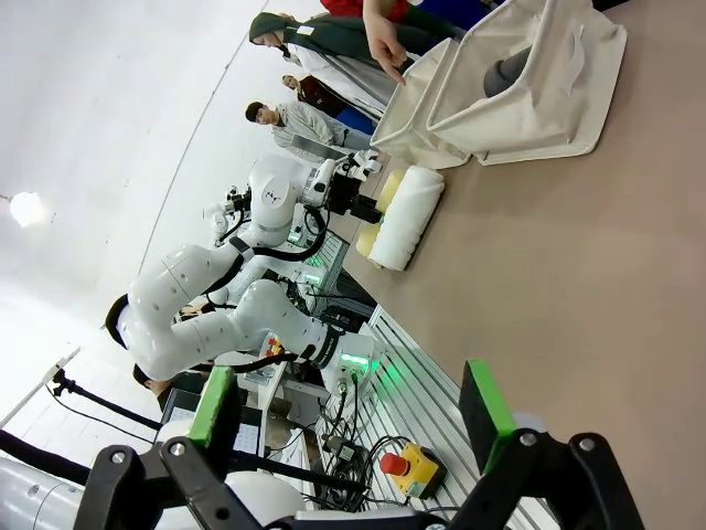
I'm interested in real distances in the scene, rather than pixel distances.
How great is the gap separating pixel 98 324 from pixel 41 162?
2.052 metres

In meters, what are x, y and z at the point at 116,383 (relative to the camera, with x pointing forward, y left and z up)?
(2.966, 2.067, -0.957)

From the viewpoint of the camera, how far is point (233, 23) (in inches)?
153.03

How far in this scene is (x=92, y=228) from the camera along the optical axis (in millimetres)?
3882

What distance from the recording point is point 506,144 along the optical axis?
498 mm

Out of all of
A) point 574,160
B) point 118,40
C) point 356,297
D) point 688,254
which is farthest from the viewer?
point 118,40

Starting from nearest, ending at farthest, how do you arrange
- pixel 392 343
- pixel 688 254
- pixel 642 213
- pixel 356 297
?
pixel 688 254 → pixel 642 213 → pixel 392 343 → pixel 356 297

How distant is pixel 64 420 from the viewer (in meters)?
2.209

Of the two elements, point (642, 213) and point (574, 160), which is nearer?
point (642, 213)

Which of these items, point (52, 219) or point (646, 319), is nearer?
point (646, 319)

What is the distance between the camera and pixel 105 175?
3.819 meters

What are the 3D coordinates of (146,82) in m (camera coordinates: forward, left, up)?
(3.738, 2.350, 2.161)

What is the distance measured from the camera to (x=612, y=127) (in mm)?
372

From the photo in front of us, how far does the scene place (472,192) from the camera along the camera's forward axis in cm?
64.9

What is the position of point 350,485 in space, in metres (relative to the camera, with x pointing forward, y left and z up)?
(0.764, 0.008, -0.446)

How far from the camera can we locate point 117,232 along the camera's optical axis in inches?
156.91

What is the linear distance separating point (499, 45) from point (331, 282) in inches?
65.18

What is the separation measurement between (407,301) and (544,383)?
0.384 m

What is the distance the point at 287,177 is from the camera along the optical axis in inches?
31.98

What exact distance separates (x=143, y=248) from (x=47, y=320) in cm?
138.5

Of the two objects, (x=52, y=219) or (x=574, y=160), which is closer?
(x=574, y=160)

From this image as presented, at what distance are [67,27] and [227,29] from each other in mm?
2088

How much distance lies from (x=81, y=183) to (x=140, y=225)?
91.3cm
